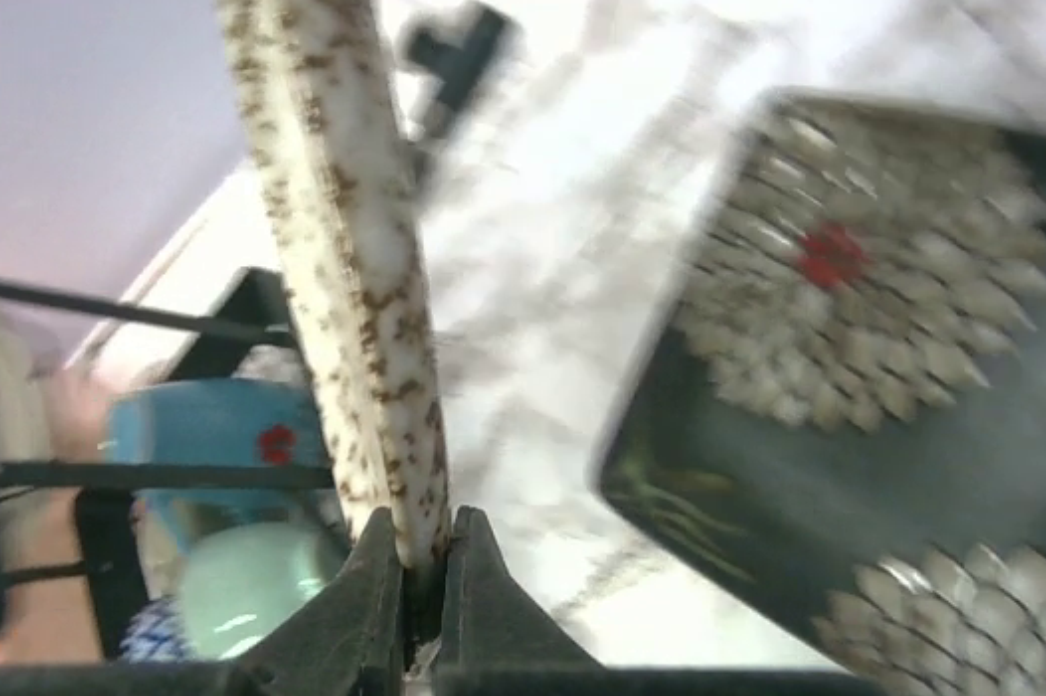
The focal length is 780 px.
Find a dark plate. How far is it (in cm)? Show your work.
Position in the image: (858, 436)
Edges: (813, 643), (1036, 135)
Size in pixels = sqrt((1036 - 813)^2 + (643 - 135)^2) = 555 px
Physical size: about 19.3 cm
Depth = focal length * physical size / size in pixels = 780 * 19.3 / 555 = 27.1 cm
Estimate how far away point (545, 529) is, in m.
0.404
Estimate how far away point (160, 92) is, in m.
0.542
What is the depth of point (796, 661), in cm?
32.0
